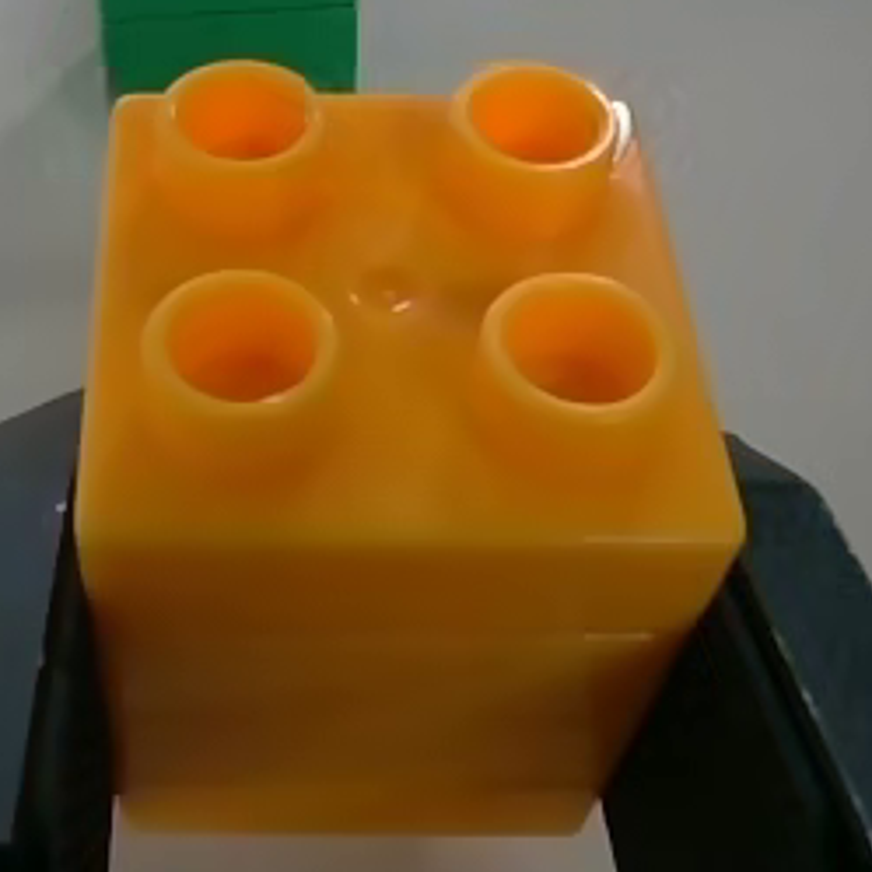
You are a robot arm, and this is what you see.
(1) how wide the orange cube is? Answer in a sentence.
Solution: It measures about 3.3 centimetres.
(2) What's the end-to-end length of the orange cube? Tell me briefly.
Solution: 4.6 centimetres or so.
